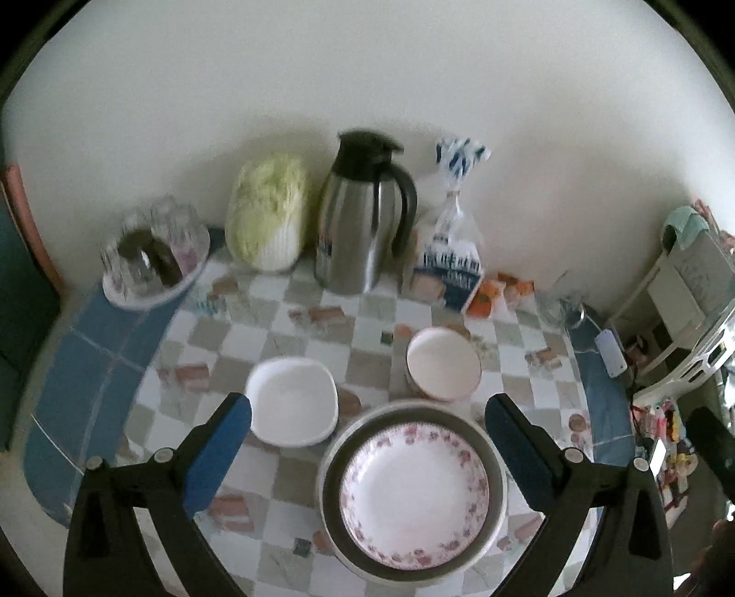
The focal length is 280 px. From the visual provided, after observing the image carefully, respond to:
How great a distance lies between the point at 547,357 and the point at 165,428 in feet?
2.266

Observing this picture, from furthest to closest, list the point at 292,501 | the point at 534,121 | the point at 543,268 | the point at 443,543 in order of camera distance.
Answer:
the point at 543,268, the point at 534,121, the point at 292,501, the point at 443,543

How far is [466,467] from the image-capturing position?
0.306 m

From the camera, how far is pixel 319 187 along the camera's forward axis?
47.5 cm

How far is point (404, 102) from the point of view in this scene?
35.1 centimetres

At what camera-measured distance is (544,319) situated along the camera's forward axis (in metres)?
0.556

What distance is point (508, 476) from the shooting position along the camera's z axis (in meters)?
0.333

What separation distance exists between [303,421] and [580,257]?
2.195ft

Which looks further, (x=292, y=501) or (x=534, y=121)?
(x=534, y=121)

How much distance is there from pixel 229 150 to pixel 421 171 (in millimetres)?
366

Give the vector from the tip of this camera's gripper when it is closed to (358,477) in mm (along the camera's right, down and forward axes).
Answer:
(-9, 150, 154)

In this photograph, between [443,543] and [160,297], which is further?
[160,297]

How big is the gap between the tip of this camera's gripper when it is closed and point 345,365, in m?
0.295

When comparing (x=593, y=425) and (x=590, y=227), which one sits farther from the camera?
(x=590, y=227)

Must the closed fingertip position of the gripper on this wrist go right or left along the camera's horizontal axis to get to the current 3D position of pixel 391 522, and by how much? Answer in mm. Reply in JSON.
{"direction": "right", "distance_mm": 30}

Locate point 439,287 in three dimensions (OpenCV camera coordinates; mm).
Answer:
(129, -49, 485)

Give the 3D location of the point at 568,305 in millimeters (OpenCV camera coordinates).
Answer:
(450, -22, 509)

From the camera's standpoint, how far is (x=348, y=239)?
425mm

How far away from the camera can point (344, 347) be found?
0.441 m

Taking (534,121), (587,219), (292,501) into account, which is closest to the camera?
(292,501)

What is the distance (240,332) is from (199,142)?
0.394 metres

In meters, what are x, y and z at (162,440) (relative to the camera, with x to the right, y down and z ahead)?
(-0.287, 0.177, 0.292)

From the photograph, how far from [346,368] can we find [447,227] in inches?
10.76

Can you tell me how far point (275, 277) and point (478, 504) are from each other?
49.5 cm

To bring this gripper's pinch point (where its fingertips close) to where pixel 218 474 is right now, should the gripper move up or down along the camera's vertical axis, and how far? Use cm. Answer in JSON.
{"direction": "down", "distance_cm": 1.9}

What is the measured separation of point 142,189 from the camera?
18.91 inches

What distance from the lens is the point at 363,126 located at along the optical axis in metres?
0.391
